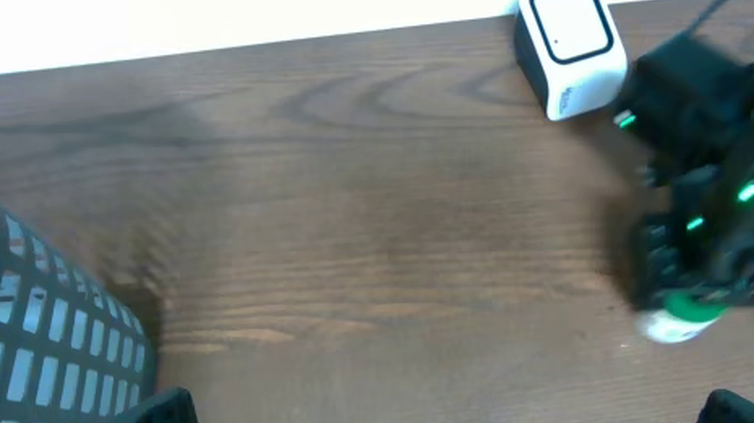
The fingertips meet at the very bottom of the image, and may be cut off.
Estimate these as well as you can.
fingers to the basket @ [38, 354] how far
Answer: about 297 mm
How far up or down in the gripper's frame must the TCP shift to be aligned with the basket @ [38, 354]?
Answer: down 115 mm
